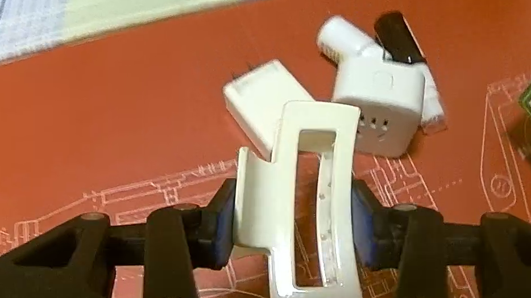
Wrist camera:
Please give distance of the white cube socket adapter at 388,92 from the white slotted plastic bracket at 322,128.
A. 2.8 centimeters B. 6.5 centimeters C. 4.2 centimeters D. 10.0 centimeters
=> B
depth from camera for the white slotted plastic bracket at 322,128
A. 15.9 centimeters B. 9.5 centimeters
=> A
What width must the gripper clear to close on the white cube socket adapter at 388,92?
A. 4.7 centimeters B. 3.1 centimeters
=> A
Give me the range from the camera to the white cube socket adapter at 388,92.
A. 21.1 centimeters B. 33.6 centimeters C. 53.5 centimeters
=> A
